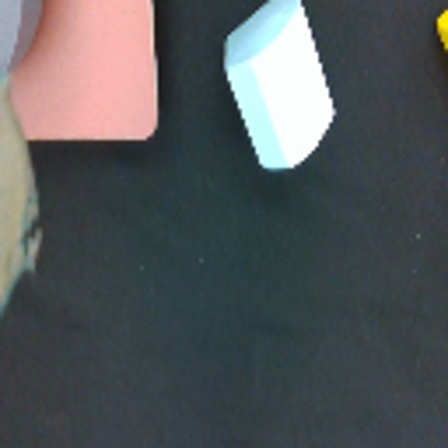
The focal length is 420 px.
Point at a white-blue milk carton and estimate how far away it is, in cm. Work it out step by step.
Location: (278, 85)
Edges: (235, 100), (321, 71)
Size in the image = √((321 - 235)² + (100 - 71)²) = 91 px
Real size ≈ 5.0 cm
Depth = focal length × real size / size in the image = 420 × 5.0 / 91 = 23.1 cm
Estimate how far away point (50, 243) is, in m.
0.319
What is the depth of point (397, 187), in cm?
30.9
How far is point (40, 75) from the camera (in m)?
0.269
